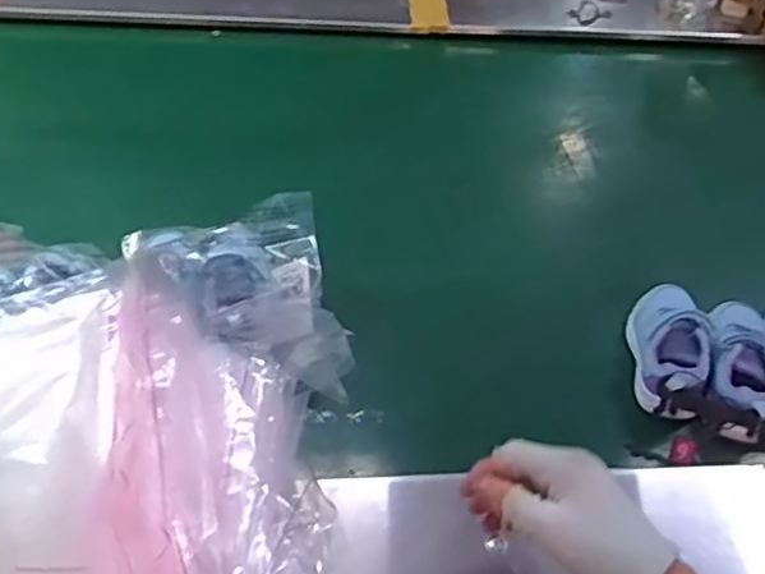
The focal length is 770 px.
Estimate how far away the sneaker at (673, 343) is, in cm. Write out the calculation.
Opposite edges: (668, 283), (668, 419)
Physical size across the view: about 13.6 cm
Size in pixels = 419 - 283 = 136 px
Depth = focal length * physical size / size in pixels = 770 * 13.6 / 136 = 77.0 cm
